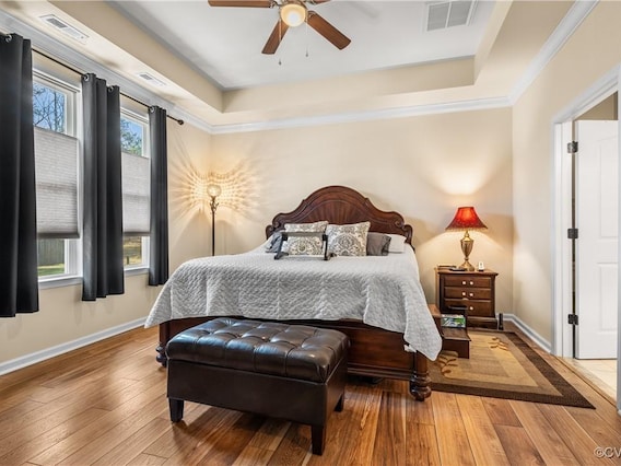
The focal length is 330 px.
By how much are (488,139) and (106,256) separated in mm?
4444

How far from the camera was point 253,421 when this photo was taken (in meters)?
1.87

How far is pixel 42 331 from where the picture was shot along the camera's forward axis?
8.95ft

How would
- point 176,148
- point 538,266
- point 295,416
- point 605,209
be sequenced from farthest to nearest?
1. point 176,148
2. point 538,266
3. point 605,209
4. point 295,416

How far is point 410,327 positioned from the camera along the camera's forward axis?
6.65ft

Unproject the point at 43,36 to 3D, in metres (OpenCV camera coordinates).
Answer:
(-2.16, -1.58, 2.66)

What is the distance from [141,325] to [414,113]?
421 centimetres

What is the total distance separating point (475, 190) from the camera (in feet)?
13.3

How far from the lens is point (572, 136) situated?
2.70 m

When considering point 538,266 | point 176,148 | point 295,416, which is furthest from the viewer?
point 176,148

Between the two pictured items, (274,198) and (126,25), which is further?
(274,198)

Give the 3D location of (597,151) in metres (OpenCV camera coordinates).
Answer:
(2.30, -0.65, 2.62)

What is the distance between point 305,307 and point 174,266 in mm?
2690

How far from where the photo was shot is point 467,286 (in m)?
3.54

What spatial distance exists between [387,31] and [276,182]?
7.86 ft

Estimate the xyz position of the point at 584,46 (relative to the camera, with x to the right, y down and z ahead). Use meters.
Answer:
(1.95, -1.33, 2.32)

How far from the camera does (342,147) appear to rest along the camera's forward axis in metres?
4.51

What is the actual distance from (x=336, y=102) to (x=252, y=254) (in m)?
2.17

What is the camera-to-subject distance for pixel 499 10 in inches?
104

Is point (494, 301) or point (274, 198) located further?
point (274, 198)

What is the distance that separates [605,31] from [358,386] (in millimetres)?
2842

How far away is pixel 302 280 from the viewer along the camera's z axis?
7.64ft

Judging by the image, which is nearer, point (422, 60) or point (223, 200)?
point (422, 60)
